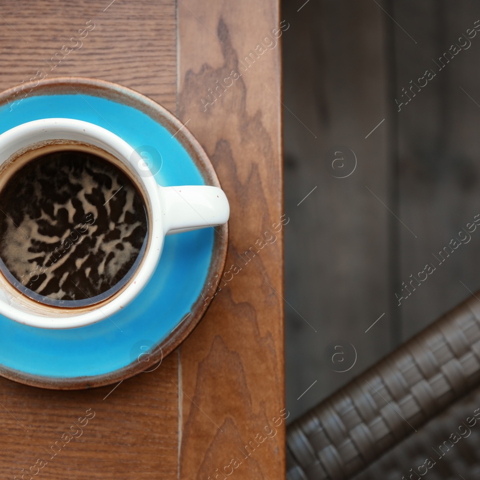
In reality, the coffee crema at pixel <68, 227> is seven centimetres wide.
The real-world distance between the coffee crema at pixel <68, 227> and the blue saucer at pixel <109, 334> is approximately five centimetres.
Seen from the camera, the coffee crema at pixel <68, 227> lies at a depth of thirty centimetres.
